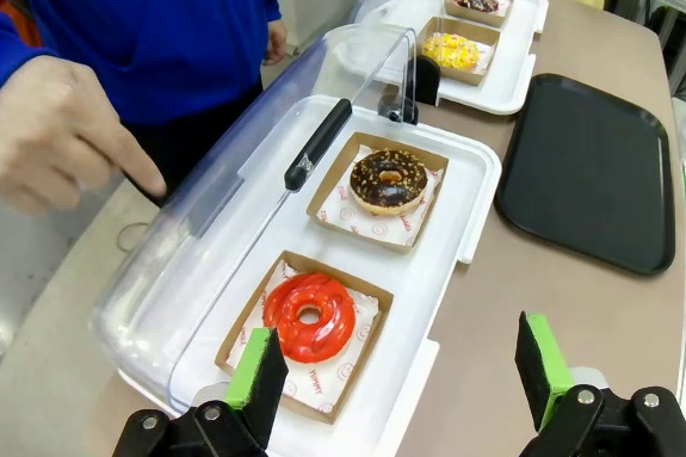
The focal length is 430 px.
Pushing the white tray located at (500, 93) from its right side in the image, would it travel toward the middle or the edge of the photo?

the middle

If x were measured rightward from the left edge, which of the white tray located at (500, 93) and the image centre would have the higher x, the centre or the object?

the object

